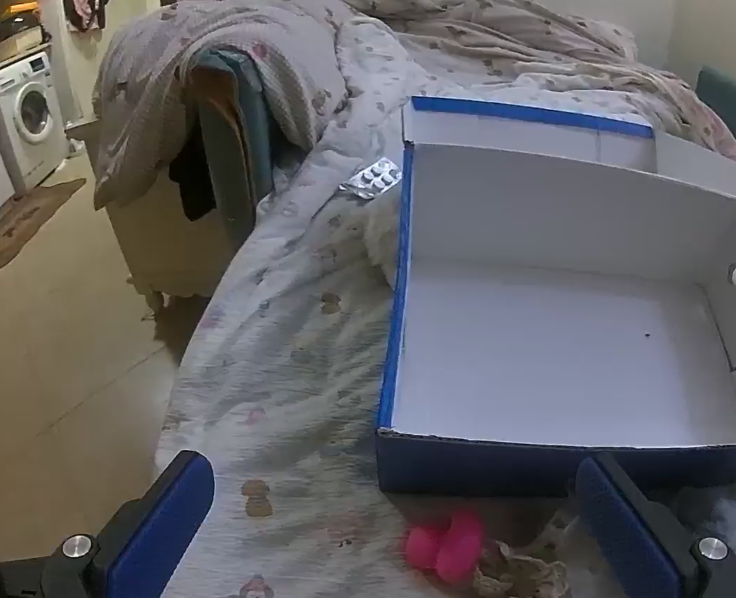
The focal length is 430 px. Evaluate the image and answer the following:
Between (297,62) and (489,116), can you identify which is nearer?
(489,116)

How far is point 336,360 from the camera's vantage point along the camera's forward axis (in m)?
0.36

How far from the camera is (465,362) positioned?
0.34 meters

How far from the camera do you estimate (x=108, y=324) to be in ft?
3.65

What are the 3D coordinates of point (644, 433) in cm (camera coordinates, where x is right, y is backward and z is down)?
(21.8, -28.0, 10.4)

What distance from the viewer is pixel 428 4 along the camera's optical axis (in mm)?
1265

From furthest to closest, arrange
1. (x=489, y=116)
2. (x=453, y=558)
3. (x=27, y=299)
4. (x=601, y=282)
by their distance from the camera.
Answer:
(x=27, y=299), (x=489, y=116), (x=601, y=282), (x=453, y=558)

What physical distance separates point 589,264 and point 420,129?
10.74 inches

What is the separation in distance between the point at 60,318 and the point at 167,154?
0.92m

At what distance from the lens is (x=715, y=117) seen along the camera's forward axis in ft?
2.64

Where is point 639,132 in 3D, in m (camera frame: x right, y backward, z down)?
(0.367, -0.482, -0.237)

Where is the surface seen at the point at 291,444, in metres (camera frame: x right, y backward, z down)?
(-0.055, -0.295, 0.103)

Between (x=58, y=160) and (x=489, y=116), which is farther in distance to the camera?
(x=58, y=160)

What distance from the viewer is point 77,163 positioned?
2.18 metres

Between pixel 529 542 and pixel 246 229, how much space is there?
1.842 feet

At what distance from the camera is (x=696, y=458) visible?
17.0cm

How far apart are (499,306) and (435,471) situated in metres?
0.19

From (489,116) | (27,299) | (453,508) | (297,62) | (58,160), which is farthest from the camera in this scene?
(58,160)

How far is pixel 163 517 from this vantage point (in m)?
0.08

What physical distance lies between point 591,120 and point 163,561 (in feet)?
2.02

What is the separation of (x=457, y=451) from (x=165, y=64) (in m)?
0.67

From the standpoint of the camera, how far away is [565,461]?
18.3cm

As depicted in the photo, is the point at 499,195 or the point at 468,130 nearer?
the point at 499,195
